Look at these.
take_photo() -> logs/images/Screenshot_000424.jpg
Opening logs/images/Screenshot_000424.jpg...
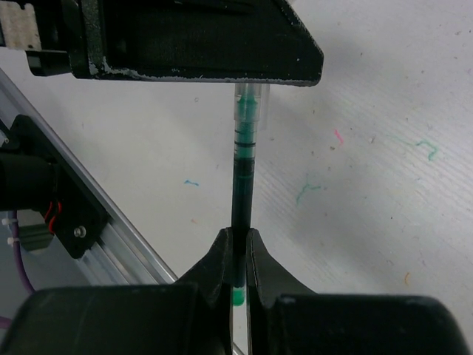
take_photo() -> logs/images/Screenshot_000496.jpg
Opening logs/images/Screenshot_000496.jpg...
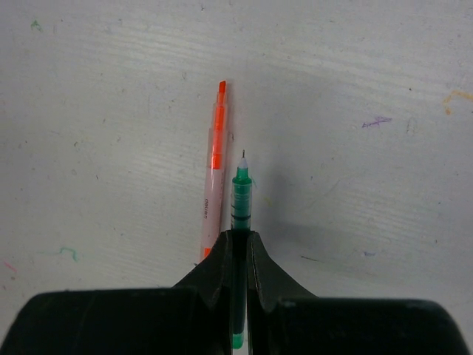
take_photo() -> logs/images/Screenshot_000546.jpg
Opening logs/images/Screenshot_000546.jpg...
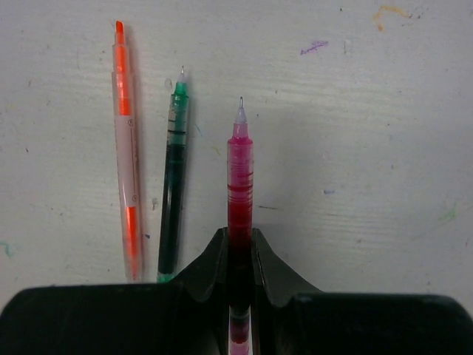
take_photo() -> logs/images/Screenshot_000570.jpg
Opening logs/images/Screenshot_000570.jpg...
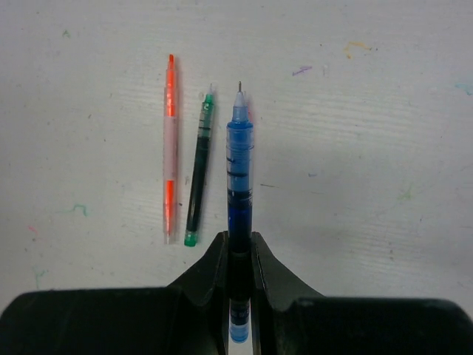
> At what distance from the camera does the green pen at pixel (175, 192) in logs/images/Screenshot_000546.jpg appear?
The scene depth at the green pen at pixel (175, 192) in logs/images/Screenshot_000546.jpg is 15.3 centimetres.
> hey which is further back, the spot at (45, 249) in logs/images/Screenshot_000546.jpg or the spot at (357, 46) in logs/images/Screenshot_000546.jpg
Comparing the spot at (45, 249) in logs/images/Screenshot_000546.jpg with the spot at (357, 46) in logs/images/Screenshot_000546.jpg, the object at greater depth is the spot at (45, 249) in logs/images/Screenshot_000546.jpg.
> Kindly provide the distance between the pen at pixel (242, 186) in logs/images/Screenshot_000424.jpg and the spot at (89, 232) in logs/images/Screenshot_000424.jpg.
Taking depth into account, the pen at pixel (242, 186) in logs/images/Screenshot_000424.jpg and the spot at (89, 232) in logs/images/Screenshot_000424.jpg are 24.9 centimetres apart.
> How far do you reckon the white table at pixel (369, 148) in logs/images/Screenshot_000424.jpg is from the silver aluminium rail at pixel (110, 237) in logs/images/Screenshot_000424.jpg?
Going straight from the white table at pixel (369, 148) in logs/images/Screenshot_000424.jpg to the silver aluminium rail at pixel (110, 237) in logs/images/Screenshot_000424.jpg covers 27.4 centimetres.
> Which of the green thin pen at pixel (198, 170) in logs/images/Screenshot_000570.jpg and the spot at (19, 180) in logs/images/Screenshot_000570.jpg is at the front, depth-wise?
Of the green thin pen at pixel (198, 170) in logs/images/Screenshot_000570.jpg and the spot at (19, 180) in logs/images/Screenshot_000570.jpg, nearest the camera position is the green thin pen at pixel (198, 170) in logs/images/Screenshot_000570.jpg.
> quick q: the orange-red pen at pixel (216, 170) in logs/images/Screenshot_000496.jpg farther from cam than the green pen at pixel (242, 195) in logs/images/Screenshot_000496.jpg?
Yep.
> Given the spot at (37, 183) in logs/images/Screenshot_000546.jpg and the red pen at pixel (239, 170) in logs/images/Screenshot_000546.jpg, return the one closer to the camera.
Weighing the spot at (37, 183) in logs/images/Screenshot_000546.jpg against the red pen at pixel (239, 170) in logs/images/Screenshot_000546.jpg for camera distance, the nearer is the red pen at pixel (239, 170) in logs/images/Screenshot_000546.jpg.
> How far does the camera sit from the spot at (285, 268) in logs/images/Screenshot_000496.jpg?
The picture puts the spot at (285, 268) in logs/images/Screenshot_000496.jpg at a depth of 17.4 centimetres.
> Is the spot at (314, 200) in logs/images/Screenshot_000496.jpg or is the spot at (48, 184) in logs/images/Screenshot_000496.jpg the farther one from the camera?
Comparing the spot at (314, 200) in logs/images/Screenshot_000496.jpg with the spot at (48, 184) in logs/images/Screenshot_000496.jpg, the object at greater depth is the spot at (48, 184) in logs/images/Screenshot_000496.jpg.
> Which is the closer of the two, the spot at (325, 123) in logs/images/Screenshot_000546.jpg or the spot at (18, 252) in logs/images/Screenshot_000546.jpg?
Between the spot at (18, 252) in logs/images/Screenshot_000546.jpg and the spot at (325, 123) in logs/images/Screenshot_000546.jpg, the nearer to the camera turns out to be the spot at (325, 123) in logs/images/Screenshot_000546.jpg.
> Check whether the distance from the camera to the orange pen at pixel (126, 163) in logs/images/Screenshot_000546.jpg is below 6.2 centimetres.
Nope.
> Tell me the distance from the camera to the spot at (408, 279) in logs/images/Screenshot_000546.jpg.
The spot at (408, 279) in logs/images/Screenshot_000546.jpg lies at roughly 15.6 centimetres from the camera.
